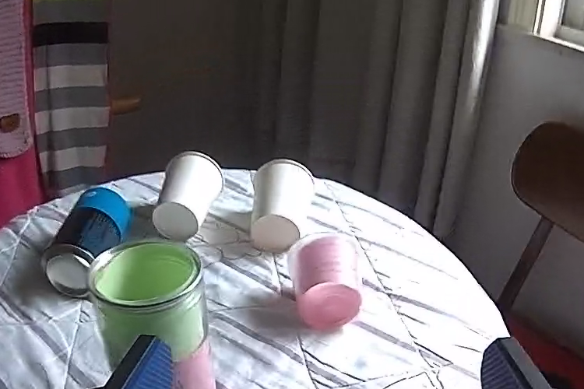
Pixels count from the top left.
Euclidean distance the small pink cup at (x=322, y=264) to the blue can at (x=97, y=222): 214 millimeters
the small pink cup at (x=322, y=264) width estimate: 55 millimeters
lens-to-small pink cup at (x=322, y=264) distance: 398 millimeters
the small pink cup at (x=322, y=264) end-to-end length: 82 millimeters
